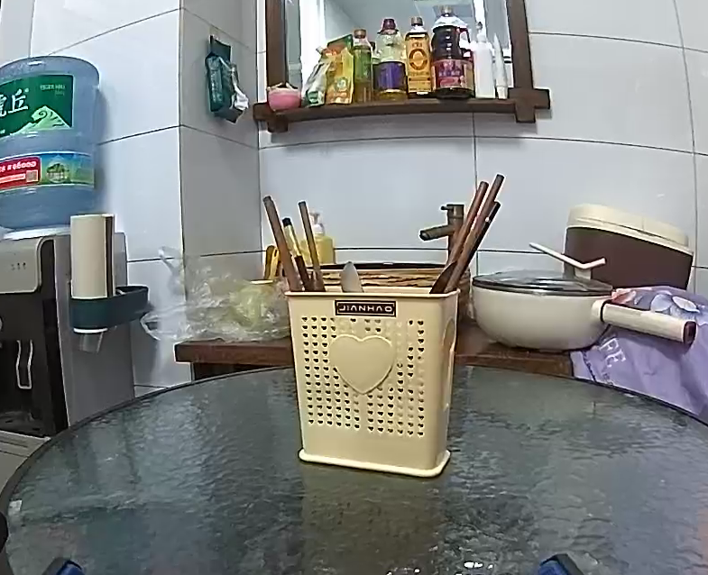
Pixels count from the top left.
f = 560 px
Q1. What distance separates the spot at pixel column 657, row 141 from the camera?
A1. 126.5 centimeters

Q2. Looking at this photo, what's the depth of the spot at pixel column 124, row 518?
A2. 37.3 centimeters

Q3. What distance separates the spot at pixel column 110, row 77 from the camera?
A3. 119.7 centimeters

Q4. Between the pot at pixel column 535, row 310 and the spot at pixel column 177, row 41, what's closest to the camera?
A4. the pot at pixel column 535, row 310

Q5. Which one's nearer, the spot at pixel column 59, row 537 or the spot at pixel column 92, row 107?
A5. the spot at pixel column 59, row 537

